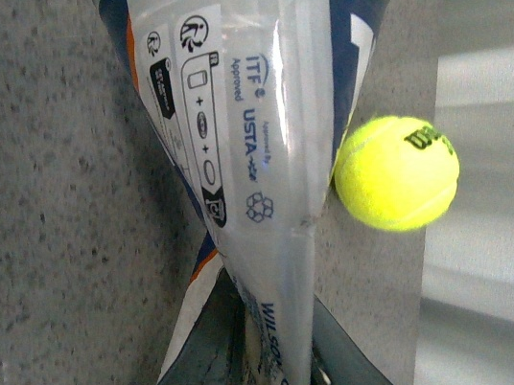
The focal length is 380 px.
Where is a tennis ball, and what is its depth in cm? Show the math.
Location: (397, 169)
Endpoints: (392, 229), (400, 117)
Size in pixels = sqrt((400 - 392)^2 + (229 - 117)^2) = 112 px
Real size: about 6.2 cm
Distance from the camera = focal length * real size / size in pixels = 380 * 6.2 / 112 = 21.0 cm
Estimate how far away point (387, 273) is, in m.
0.318
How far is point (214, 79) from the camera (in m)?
0.064
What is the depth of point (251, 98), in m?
0.062
